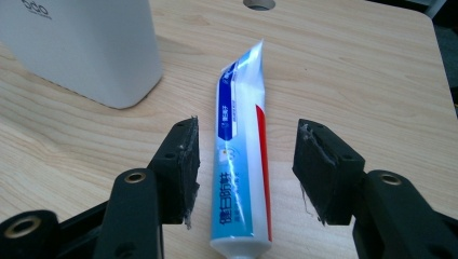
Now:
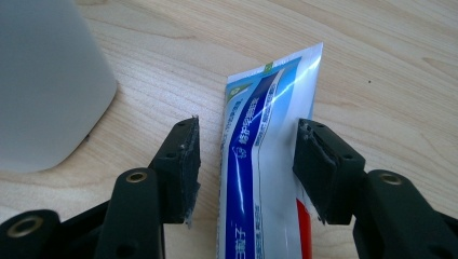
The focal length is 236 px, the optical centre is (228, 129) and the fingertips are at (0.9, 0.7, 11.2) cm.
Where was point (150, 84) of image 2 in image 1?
[179, 74]
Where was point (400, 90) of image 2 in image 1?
[325, 72]
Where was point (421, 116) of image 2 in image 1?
[339, 84]
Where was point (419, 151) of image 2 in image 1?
[337, 100]
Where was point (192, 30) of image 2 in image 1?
[202, 50]
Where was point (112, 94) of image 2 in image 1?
[159, 76]
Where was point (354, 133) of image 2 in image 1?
[297, 92]
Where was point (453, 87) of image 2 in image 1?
[359, 71]
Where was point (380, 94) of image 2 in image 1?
[313, 74]
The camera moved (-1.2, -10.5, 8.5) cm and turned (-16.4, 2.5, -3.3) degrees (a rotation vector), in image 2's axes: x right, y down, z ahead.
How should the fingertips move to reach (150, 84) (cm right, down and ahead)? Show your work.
Same point in image 1: (179, 74)
Lens distortion: small
Without the rotation = (179, 74) rotated by (16.4, -2.5, 3.3) degrees = (167, -9)
Parallax in y = -9 − 84 = -93 px
Pixels from centre = -9 − 129 = -138 px
Depth = (focal length × move down − pixels from centre × move ahead) ÷ parallax = (236 × (-10.5) − (-138) × 8.5) ÷ (-93) = (-2478 − (-1173)) ÷ (-93) = -1305 ÷ (-93) = 14.0 cm
Right of the camera = (x − centre x) × depth ÷ focal length = (150 − 228) × 14.0 ÷ 236 = -4.6 cm
Down from the camera = (y − centre y) × depth ÷ focal length = (84 − 129) × 14.0 ÷ 236 = -2.7 cm
From the fingertips = (right, down, depth) − fingertips = (-4.6, -2.7, 14.0) − (0.9, 0.7, 11.2) = (-5.5, -3.4, 2.8) cm
If I closed now, would that point be between the fingertips? no
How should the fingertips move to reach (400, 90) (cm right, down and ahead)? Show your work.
Same point in image 1: (325, 72)
Lens distortion: small
Without the rotation = (325, 72) rotated by (16.4, -2.5, 3.3) degrees = (329, 1)
Parallax in y = 1 − 90 = -89 px
Pixels from centre = 1 − 129 = -128 px
Depth = (focal length × move down − pixels from centre × move ahead) ÷ parallax = (236 × (-10.5) − (-128) × 8.5) ÷ (-89) = (-2478 − (-1088)) ÷ (-89) = -1390 ÷ (-89) = 15.6 cm
Right of the camera = (x − centre x) × depth ÷ focal length = (400 − 228) × 15.6 ÷ 236 = 11.4 cm
Down from the camera = (y − centre y) × depth ÷ focal length = (90 − 129) × 15.6 ÷ 236 = -2.6 cm
From the fingertips = (right, down, depth) − fingertips = (11.4, -2.6, 15.6) − (0.9, 0.7, 11.2) = (10.5, -3.3, 4.4) cm
If I closed now, would that point be between the fingertips? no
